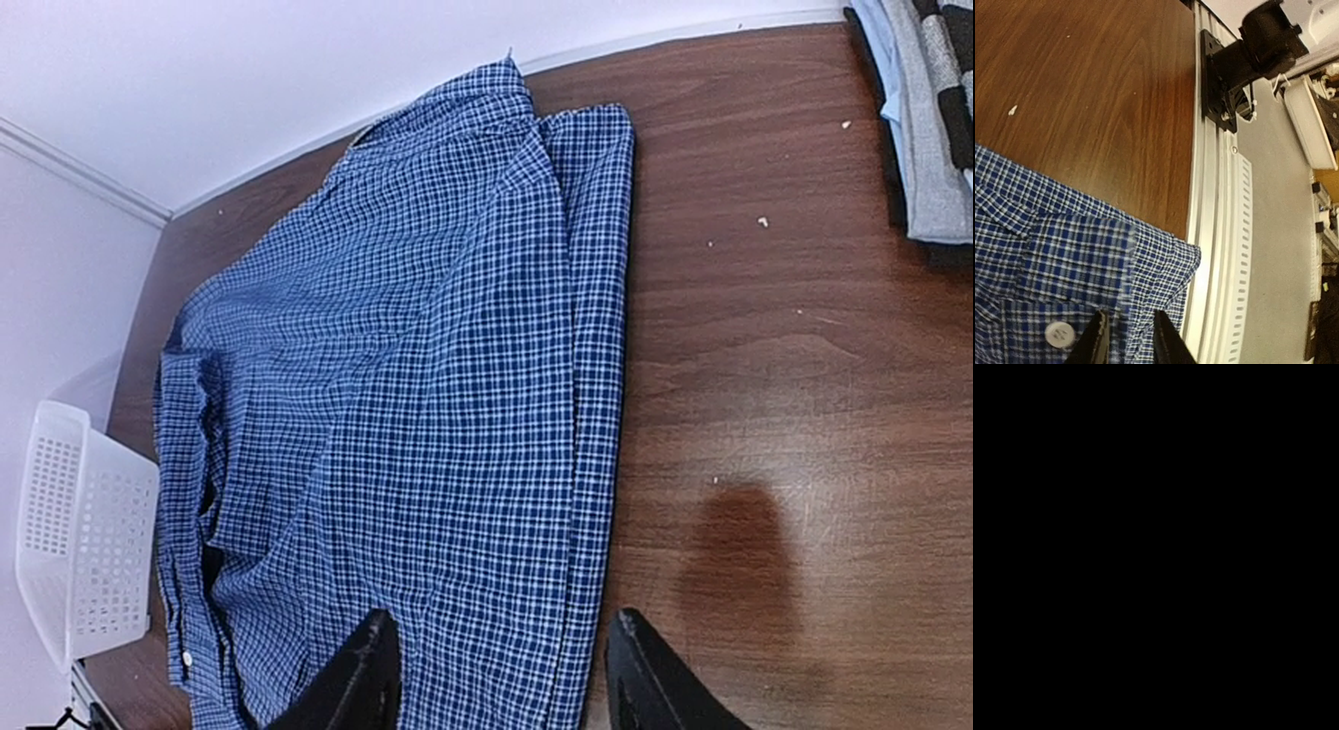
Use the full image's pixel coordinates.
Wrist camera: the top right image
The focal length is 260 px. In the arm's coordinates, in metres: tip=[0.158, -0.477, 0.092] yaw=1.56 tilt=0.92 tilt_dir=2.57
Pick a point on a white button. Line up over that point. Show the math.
White button: pixel (1059, 333)
Going straight down, the gripper lands at: (1092, 310)
Error right in the picture ≈ -0.017 m
Error up in the picture ≈ -0.013 m
Picture right, in the arm's axes = (cos(yaw), sin(yaw)) = (cos(1.56), sin(1.56)) = (0.011, 1.000)
Picture up, in the arm's axes = (-sin(yaw), cos(yaw)) = (-1.000, 0.011)
Move = error right × picture right + error up × picture up = -0.017 × (0.011, 1.000) + (-0.013) × (-1.000, 0.011) = (0.013, -0.017) m
Target = tip + move = (0.158, -0.477) + (0.013, -0.017) = (0.171, -0.494) m
Length of the move = √(0.013² + (-0.017)²) = 0.021 m
Lined up to begin with (within 0.02 m)? 0.021 ≥ 0.02, so no
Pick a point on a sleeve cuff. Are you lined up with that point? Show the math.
Sleeve cuff: pixel (1108, 258)
Going straight down, the gripper lands at: (1092, 310)
Error right in the picture ≈ 0.006 m
Error up in the picture ≈ 0.027 m
Picture right, in the arm's axes = (cos(yaw), sin(yaw)) = (cos(1.56), sin(1.56)) = (0.011, 1.000)
Picture up, in the arm's axes = (-sin(yaw), cos(yaw)) = (-1.000, 0.011)
Move = error right × picture right + error up × picture up = 0.006 × (0.011, 1.000) + 0.027 × (-1.000, 0.011) = (-0.027, 0.006) m
Target = tip + move = (0.158, -0.477) + (-0.027, 0.006) = (0.131, -0.471) m
Length of the move = √((-0.027)² + 0.006²) = 0.028 m
Lined up (within 0.02 m)? 0.028 ≥ 0.02, so no
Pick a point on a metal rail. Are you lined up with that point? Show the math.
Metal rail: pixel (1221, 228)
Going straight down, the gripper lands at: (1092, 310)
Error right in the picture ≈ 0.181 m
Error up in the picture ≈ 0.065 m
Picture right, in the arm's axes = (cos(yaw), sin(yaw)) = (cos(1.56), sin(1.56)) = (0.011, 1.000)
Picture up, in the arm's axes = (-sin(yaw), cos(yaw)) = (-1.000, 0.011)
Move = error right × picture right + error up × picture up = 0.181 × (0.011, 1.000) + 0.065 × (-1.000, 0.011) = (-0.063, 0.182) m
Target = tip + move = (0.158, -0.477) + (-0.063, 0.182) = (0.095, -0.295) m
Length of the move = √((-0.063)² + 0.182²) = 0.193 m
Lined up (within 0.02 m)? 0.193 ≥ 0.02, so no
